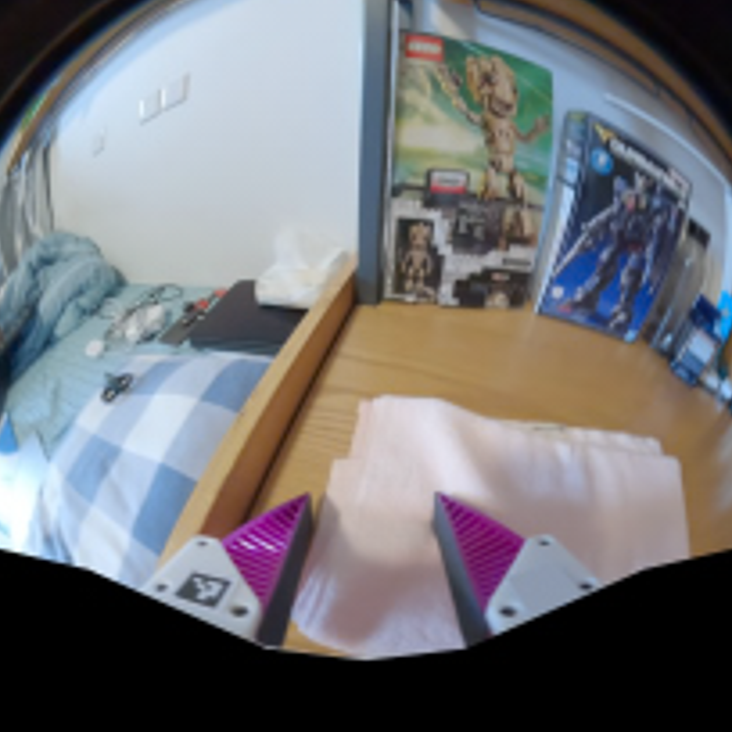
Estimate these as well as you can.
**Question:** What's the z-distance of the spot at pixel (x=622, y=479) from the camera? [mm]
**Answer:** 190 millimeters

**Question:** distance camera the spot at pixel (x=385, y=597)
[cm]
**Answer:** 14.3 centimeters

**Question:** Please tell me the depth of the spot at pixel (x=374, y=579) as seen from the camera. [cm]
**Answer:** 15.2 centimeters

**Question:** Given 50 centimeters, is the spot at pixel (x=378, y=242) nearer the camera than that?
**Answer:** yes

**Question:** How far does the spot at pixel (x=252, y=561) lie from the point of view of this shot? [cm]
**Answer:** 8.6 centimeters

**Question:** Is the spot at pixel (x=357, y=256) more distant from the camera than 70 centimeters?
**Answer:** no

